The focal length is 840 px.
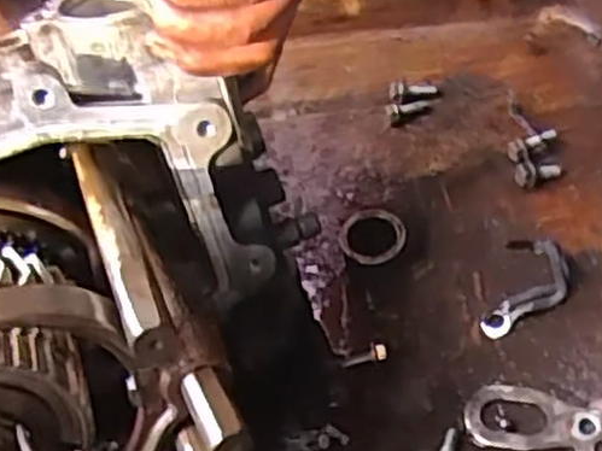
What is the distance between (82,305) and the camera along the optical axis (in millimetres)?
287

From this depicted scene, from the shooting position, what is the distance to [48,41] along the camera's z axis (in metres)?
0.39

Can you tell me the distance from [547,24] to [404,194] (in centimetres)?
18.7

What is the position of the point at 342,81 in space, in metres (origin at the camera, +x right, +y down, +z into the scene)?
(0.031, -0.106, 0.617)

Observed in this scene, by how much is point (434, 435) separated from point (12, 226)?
23.6 centimetres

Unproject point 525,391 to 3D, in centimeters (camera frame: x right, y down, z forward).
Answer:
(11.9, 8.8, 43.4)

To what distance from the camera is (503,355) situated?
455mm

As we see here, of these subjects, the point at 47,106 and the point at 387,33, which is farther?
the point at 387,33

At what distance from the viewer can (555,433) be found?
0.42 meters

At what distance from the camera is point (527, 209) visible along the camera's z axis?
1.686ft

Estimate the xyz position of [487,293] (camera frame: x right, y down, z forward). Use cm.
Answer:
(10.9, 4.0, 48.0)

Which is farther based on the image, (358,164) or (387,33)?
(387,33)

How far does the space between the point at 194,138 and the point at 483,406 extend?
0.673ft

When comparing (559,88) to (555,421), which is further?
(559,88)

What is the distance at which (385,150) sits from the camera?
568mm

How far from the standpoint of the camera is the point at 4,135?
13.86 inches

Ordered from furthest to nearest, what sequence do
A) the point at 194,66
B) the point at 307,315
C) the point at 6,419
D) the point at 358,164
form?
the point at 358,164
the point at 307,315
the point at 194,66
the point at 6,419

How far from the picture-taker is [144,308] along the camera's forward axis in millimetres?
284

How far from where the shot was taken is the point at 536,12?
0.62 metres

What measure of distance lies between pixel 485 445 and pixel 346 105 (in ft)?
0.90

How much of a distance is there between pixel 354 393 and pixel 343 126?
0.684ft

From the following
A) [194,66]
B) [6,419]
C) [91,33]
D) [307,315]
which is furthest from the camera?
[307,315]

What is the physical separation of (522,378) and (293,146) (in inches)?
9.09
